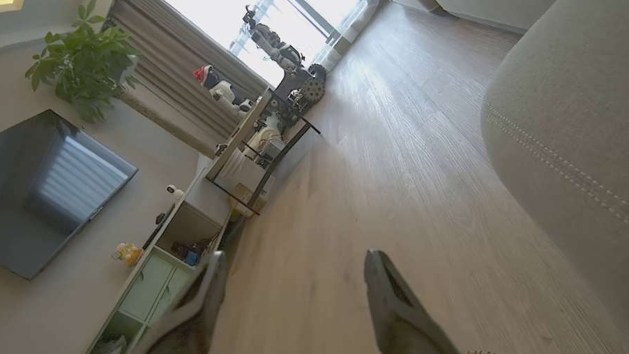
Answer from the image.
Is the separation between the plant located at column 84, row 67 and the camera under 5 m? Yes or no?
yes
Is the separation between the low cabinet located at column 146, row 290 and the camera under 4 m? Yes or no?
yes
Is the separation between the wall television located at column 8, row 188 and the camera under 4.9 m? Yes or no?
yes
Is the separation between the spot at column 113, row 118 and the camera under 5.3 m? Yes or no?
yes
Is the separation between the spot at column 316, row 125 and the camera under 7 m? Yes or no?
yes
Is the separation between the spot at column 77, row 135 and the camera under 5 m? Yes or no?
yes
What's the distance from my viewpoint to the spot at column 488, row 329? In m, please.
The camera is 0.60 m from the spot at column 488, row 329.
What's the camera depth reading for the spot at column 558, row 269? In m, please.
0.57 m or so.
